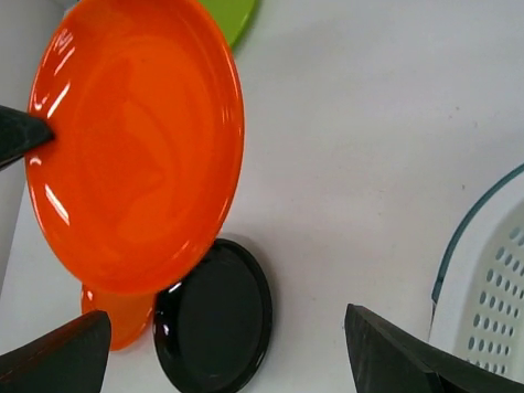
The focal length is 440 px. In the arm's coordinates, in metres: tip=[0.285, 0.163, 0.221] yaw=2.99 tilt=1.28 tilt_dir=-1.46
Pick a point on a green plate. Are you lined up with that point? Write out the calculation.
Green plate: at (235, 13)
Where the gripper would land if lowered straight down: (424, 355)
Gap right in the picture: about -0.142 m
Gap up in the picture: about 0.372 m
Picture right, in the arm's axes = (cos(yaw), sin(yaw)) = (cos(2.99), sin(2.99)) = (-0.989, 0.151)
Picture up, in the arm's axes = (-sin(yaw), cos(yaw)) = (-0.151, -0.989)
Move = gap right * picture right + gap up * picture up = -0.142 * (-0.989, 0.151) + 0.372 * (-0.151, -0.989) = (0.084, -0.389) m
Target = tip + move = (0.285, 0.163) + (0.084, -0.389) = (0.369, -0.226) m
Distance to move = sqrt(0.084^2 + (-0.389)^2) = 0.398 m
Lined up (within 0.02 m)? 0.398 >= 0.02, so no
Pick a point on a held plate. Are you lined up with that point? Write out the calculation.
Held plate: at (136, 138)
Where the gripper would land if lowered straight down: (424, 355)
Gap right in the picture: about -0.058 m
Gap up in the picture: about 0.094 m
Picture right, in the arm's axes = (cos(yaw), sin(yaw)) = (cos(2.99), sin(2.99)) = (-0.989, 0.151)
Picture up, in the arm's axes = (-sin(yaw), cos(yaw)) = (-0.151, -0.989)
Move = gap right * picture right + gap up * picture up = -0.058 * (-0.989, 0.151) + 0.094 * (-0.151, -0.989) = (0.043, -0.102) m
Target = tip + move = (0.285, 0.163) + (0.043, -0.102) = (0.328, 0.061) m
Distance to move = sqrt(0.043^2 + (-0.102)^2) = 0.111 m
Lined up (within 0.02 m)? 0.111 >= 0.02, so no
